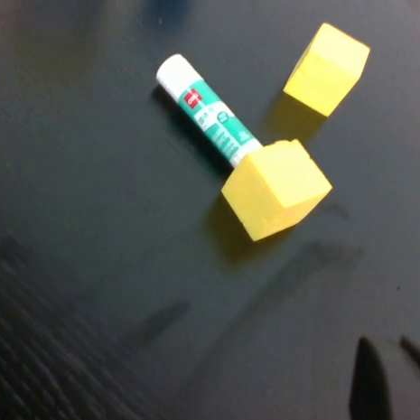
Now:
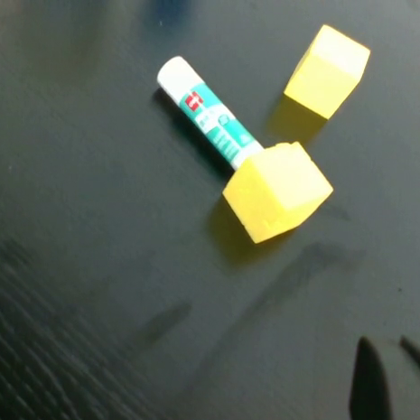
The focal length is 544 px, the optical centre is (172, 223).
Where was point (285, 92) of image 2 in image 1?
[285, 90]
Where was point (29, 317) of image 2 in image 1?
[26, 315]
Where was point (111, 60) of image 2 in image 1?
[110, 57]
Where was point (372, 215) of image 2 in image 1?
[371, 213]
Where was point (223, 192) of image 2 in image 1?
[222, 190]
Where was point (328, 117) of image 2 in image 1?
[327, 115]
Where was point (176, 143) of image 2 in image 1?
[175, 140]
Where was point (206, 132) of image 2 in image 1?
[205, 129]
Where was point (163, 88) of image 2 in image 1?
[163, 85]
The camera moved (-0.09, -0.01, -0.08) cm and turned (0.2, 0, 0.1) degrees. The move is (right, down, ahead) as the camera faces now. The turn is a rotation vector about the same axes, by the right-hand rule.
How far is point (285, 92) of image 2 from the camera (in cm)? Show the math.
In image 1: (285, 90)
Lens distortion: small
Without the rotation = (285, 90) rotated by (-0.2, 0, -0.1) degrees = (285, 92)
Parallax in x = 285 - 285 = 0 px, too small to triangulate
Estimated depth: about 34.8 cm
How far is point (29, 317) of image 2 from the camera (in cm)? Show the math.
In image 1: (26, 315)
Lens distortion: small
Without the rotation = (26, 315) rotated by (-0.2, 0, -0.1) degrees = (26, 317)
Parallax in x = 26 - 29 = -3 px, too small to triangulate
Estimated depth: about 21.6 cm
